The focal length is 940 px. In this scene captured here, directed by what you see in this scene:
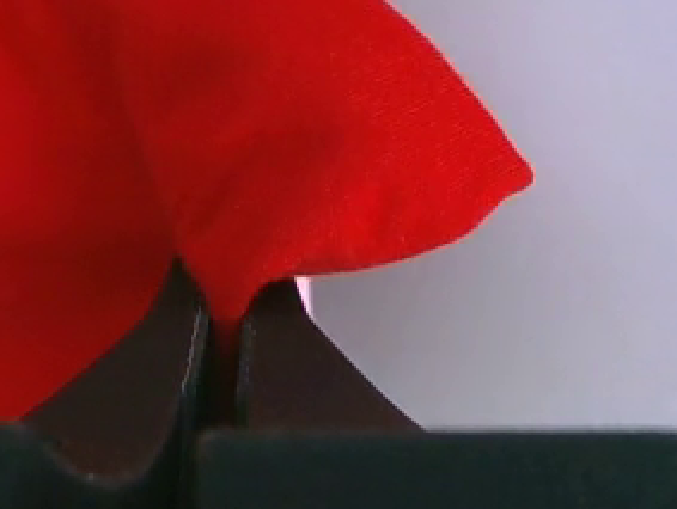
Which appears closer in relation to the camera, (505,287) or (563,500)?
(563,500)

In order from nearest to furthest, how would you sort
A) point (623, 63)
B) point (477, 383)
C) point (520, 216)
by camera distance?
point (623, 63) → point (520, 216) → point (477, 383)

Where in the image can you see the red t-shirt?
[290, 151]

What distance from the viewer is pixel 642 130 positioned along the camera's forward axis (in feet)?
0.96

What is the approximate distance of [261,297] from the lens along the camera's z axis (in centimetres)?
11.7

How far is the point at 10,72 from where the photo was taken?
7.36 inches

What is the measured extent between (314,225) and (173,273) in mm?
21

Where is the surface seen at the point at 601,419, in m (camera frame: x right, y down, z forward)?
(0.086, 0.053, 0.324)

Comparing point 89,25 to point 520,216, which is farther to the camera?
point 520,216

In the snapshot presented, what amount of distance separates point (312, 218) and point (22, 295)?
3.38 inches

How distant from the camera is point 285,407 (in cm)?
8.4

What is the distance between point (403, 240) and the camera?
0.427 ft

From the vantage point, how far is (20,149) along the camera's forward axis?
0.611 feet

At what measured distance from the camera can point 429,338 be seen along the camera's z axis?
38.0 centimetres

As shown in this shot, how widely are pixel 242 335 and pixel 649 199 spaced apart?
22.0 centimetres

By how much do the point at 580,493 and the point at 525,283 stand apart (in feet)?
1.02

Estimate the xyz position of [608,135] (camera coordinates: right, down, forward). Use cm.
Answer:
(8.5, -3.8, 30.1)

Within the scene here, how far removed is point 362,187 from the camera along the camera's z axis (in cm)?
12.6
